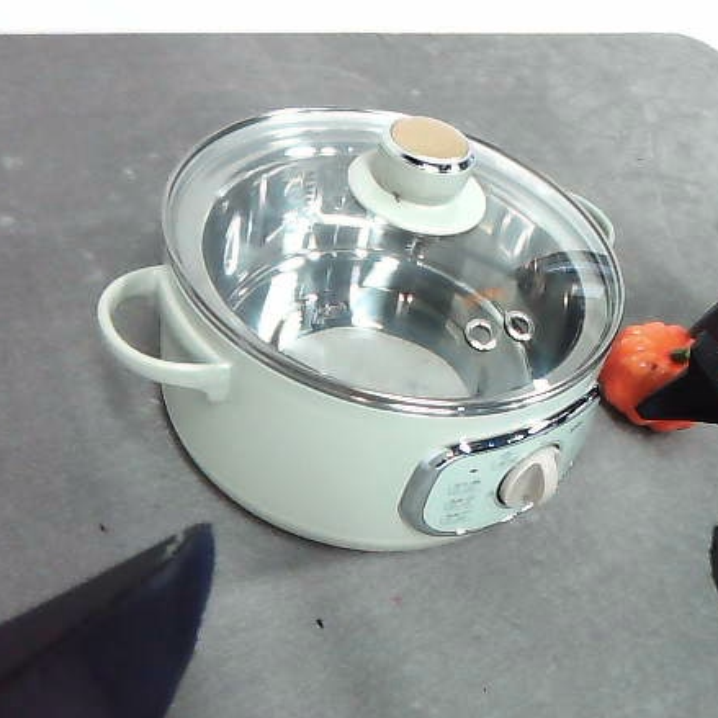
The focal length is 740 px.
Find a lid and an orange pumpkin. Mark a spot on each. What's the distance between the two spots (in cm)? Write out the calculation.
Lid: pixel (412, 298), depth ≈ 51.1 cm
Orange pumpkin: pixel (648, 355), depth ≈ 50.6 cm
Gap in the image plane ≈ 16.6 cm
Depth gap = 51.1 − 50.6 = 0.5 cm
Total distance = √(gap in the image plane² + depth gap²) = √(16.6² + 0.5²) = 16.6 cm
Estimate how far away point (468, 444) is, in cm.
33.3
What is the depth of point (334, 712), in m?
0.36
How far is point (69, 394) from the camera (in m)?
0.43
